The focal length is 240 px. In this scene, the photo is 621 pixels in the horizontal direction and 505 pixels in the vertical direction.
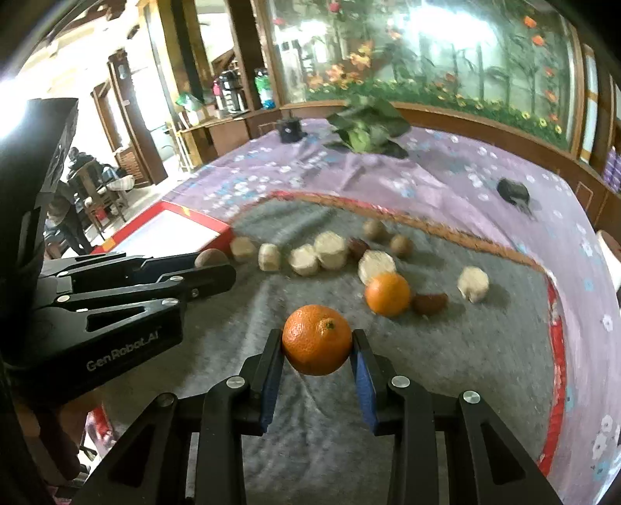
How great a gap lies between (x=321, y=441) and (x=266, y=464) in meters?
0.039

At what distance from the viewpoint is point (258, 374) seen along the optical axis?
82 mm

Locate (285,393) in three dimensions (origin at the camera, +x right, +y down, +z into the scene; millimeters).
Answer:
(-19, 80, 150)

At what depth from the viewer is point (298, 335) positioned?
0.334 feet

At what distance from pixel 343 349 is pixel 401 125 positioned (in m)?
0.409

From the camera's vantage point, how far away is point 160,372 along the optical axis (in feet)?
0.548

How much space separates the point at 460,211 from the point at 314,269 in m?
0.197

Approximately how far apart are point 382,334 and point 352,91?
1.410m

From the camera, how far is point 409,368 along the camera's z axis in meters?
0.149

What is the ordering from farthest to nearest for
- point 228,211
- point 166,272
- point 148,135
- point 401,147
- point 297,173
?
1. point 148,135
2. point 401,147
3. point 297,173
4. point 228,211
5. point 166,272

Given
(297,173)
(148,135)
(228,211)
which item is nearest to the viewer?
(228,211)

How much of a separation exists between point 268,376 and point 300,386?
8.1 centimetres

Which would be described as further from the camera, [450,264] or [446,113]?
[446,113]

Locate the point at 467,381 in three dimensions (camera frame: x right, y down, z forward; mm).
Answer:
(110, 75, 132)

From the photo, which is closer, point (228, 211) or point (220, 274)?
point (220, 274)

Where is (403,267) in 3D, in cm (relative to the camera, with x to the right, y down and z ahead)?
(8.3, -0.8, 20.9)

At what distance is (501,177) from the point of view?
0.319 m

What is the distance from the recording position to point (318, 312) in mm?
108

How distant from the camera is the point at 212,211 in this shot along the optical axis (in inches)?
13.75

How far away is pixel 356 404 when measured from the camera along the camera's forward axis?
0.455ft

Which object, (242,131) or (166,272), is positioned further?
(242,131)

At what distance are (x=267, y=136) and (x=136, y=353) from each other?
0.674 meters

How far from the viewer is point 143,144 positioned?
99.16 inches
